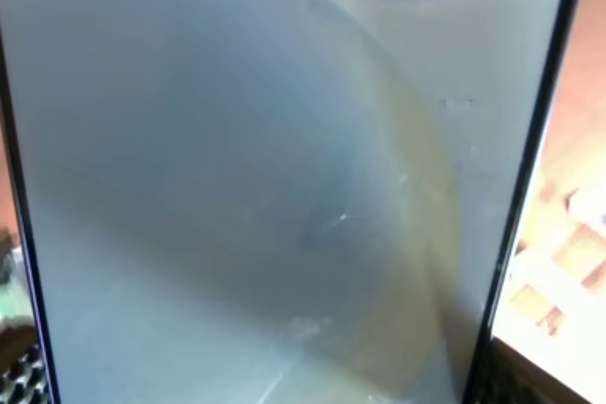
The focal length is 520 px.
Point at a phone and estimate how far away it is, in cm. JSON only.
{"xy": [278, 57], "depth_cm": 6.8}
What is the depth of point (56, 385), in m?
0.087
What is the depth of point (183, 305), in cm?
8.3
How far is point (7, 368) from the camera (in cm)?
7.8
